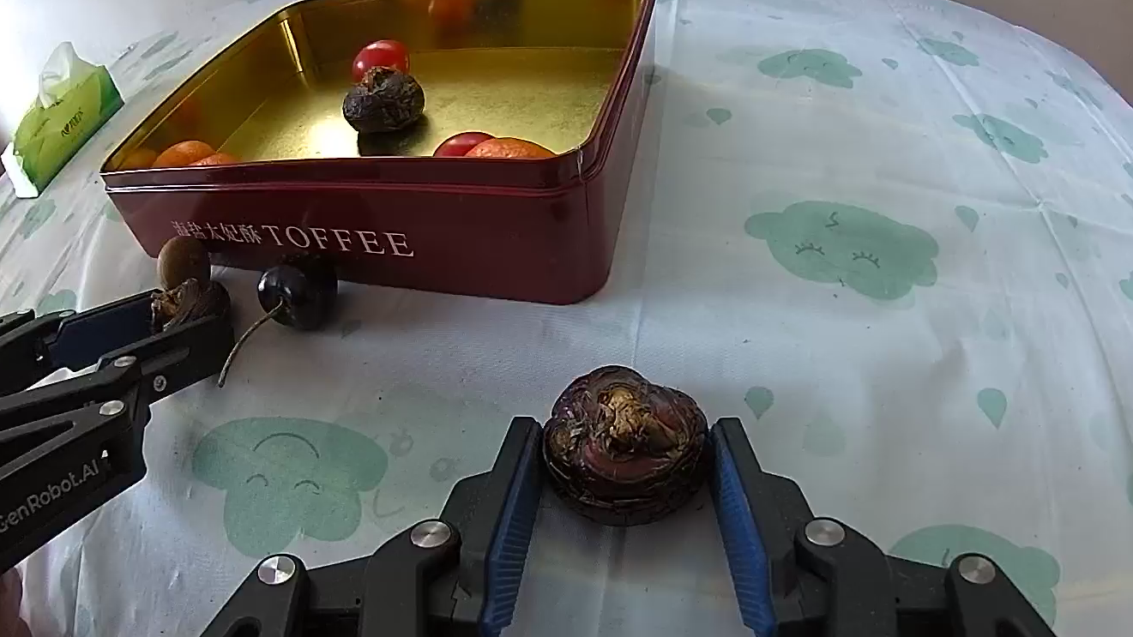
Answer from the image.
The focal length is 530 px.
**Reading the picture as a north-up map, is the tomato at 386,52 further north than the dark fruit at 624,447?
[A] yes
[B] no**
A

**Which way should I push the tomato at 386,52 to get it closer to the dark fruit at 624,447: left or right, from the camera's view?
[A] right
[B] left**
A

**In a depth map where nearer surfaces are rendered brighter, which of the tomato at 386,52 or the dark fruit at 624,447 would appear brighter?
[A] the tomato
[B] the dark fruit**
B

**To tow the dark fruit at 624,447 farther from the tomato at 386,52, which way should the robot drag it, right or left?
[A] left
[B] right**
B

